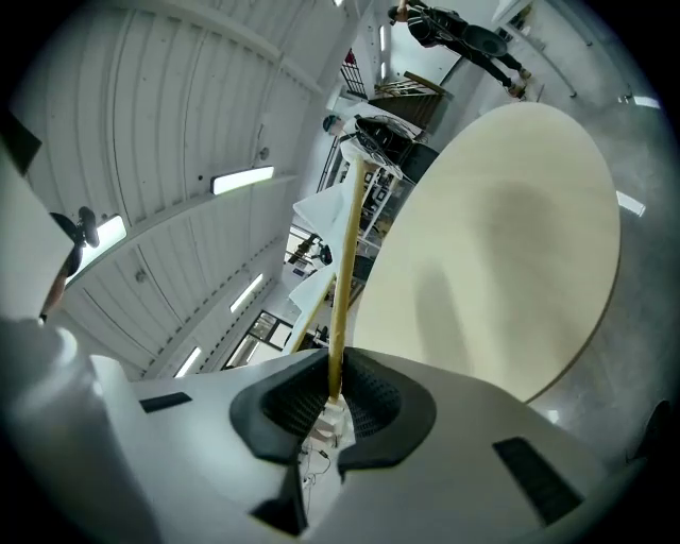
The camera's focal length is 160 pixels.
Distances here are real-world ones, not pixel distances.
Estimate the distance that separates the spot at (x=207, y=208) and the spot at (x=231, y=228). 74.9 centimetres.
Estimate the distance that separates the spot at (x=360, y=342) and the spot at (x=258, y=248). 408.3 centimetres.
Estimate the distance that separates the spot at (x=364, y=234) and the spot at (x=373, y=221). 38.6 centimetres.
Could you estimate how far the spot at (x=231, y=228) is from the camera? 259.5 centimetres.
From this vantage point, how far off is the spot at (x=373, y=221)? 338.2 centimetres.
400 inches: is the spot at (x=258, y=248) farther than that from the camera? Nope.
